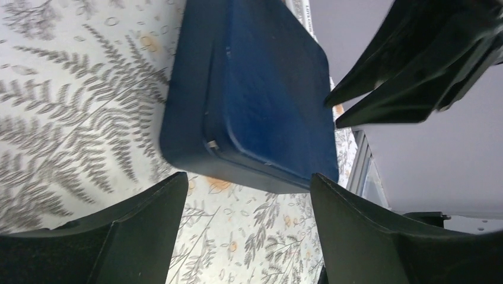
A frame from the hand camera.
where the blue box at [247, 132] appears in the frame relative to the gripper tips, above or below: above
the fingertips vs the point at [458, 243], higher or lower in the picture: higher
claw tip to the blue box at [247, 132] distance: 3.7 cm
